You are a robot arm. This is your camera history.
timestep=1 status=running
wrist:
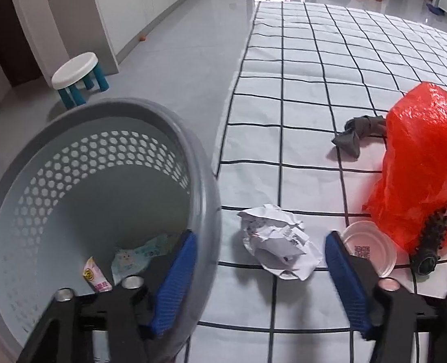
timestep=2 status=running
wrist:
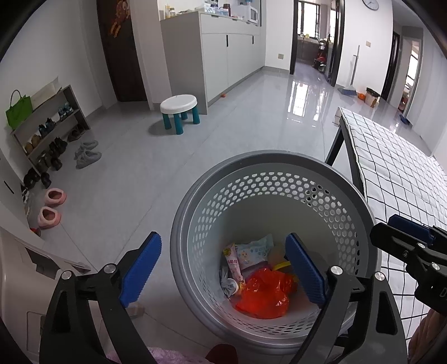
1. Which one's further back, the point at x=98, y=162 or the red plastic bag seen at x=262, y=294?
point at x=98, y=162
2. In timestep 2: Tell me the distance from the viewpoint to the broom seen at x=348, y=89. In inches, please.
71.0
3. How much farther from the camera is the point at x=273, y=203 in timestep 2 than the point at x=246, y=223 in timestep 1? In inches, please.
6.9
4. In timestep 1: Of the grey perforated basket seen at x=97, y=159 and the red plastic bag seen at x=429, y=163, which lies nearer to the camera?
red plastic bag
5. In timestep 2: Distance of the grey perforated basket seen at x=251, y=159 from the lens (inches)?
9.8
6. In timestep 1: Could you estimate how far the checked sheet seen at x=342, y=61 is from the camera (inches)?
10.2
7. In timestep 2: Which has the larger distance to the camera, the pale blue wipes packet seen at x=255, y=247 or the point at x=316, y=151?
point at x=316, y=151
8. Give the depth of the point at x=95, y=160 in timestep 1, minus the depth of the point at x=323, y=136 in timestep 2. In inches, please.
-32.8
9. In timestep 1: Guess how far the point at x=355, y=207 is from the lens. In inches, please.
6.1
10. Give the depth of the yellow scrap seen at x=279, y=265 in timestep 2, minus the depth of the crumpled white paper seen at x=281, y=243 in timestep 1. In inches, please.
8.3
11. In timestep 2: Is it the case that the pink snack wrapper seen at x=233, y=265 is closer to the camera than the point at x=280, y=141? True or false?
True
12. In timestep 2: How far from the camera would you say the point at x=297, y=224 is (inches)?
12.5
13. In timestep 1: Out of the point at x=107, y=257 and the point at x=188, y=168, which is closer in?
point at x=188, y=168
